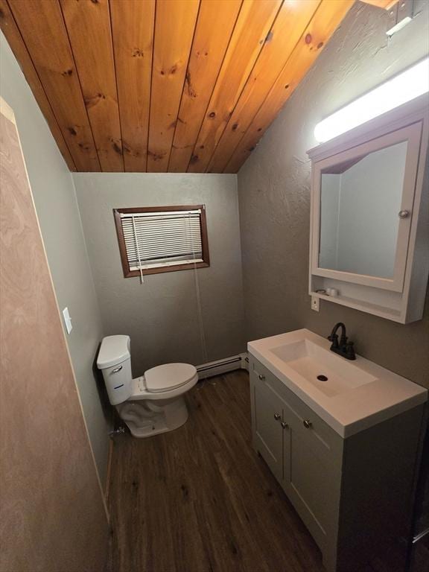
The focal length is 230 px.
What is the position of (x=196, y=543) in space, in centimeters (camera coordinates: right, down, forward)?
(-9, 134, 118)

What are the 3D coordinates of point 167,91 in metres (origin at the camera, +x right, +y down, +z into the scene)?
(-0.26, -1.08, 1.25)

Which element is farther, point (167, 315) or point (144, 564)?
point (167, 315)

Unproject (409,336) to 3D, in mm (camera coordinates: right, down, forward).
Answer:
(844, 218, 981)

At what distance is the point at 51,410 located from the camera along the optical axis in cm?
78

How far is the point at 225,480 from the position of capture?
57.3 inches

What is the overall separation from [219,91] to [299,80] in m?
0.47

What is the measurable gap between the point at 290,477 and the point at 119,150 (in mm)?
2344

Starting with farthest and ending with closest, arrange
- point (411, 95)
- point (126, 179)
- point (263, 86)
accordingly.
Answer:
point (126, 179) → point (263, 86) → point (411, 95)

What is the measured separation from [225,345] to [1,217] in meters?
2.23

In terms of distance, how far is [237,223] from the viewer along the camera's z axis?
2320mm

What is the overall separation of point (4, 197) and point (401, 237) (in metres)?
1.39

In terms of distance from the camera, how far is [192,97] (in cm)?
132

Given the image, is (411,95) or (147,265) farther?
(147,265)

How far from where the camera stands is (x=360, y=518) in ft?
3.07

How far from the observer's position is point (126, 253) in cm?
205

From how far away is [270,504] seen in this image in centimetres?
132

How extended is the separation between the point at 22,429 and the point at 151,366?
1.74 meters

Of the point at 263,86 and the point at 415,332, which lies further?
the point at 263,86

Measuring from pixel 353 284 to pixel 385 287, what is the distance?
20 centimetres

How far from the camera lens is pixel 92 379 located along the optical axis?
4.94 ft

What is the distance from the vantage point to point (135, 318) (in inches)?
85.4

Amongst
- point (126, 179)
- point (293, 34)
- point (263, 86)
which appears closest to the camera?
point (293, 34)
